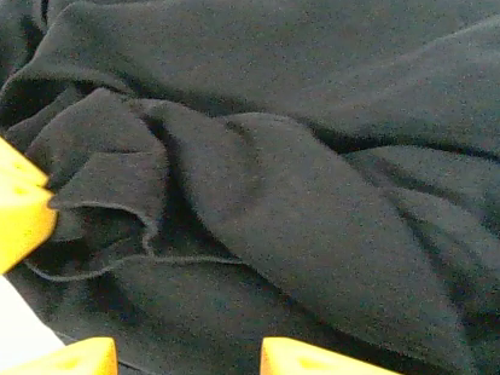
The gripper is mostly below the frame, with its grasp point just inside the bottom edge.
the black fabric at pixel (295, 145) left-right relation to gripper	right
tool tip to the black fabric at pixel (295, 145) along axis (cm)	7.1
